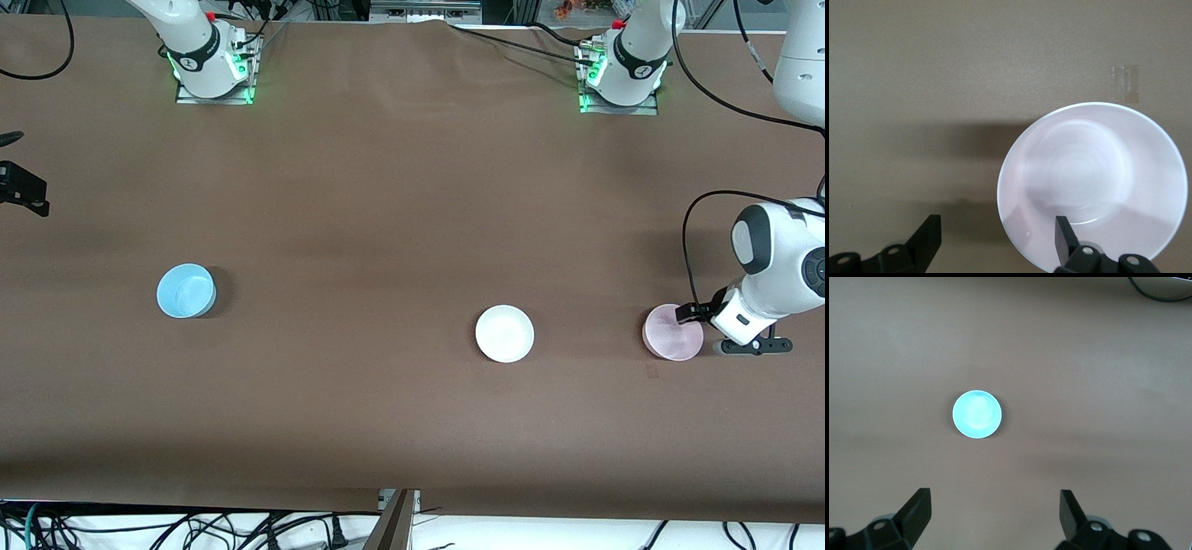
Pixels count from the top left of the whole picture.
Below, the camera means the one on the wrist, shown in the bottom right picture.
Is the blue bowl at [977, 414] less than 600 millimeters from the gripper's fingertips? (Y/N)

Y.

